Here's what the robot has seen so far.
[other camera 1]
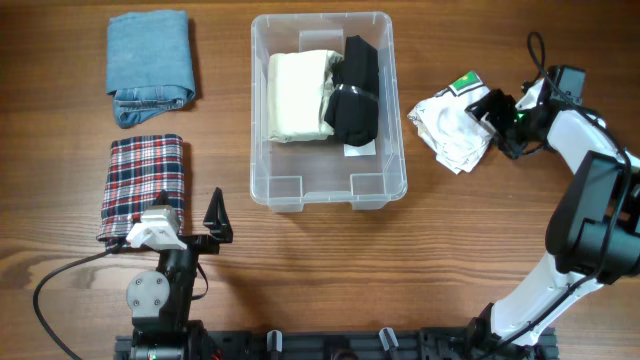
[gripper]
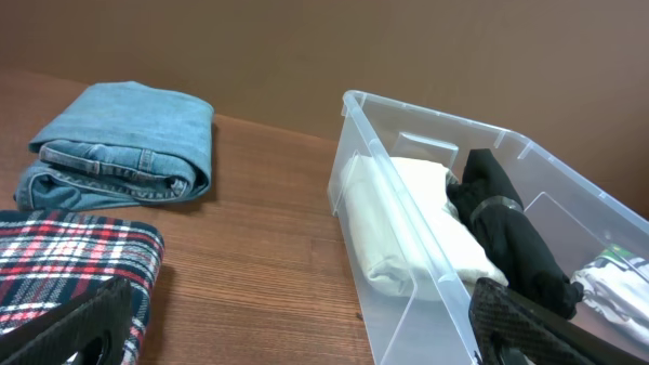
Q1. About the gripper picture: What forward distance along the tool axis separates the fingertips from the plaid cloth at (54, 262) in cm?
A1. 10.3

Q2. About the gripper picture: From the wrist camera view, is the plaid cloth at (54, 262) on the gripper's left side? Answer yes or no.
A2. Yes

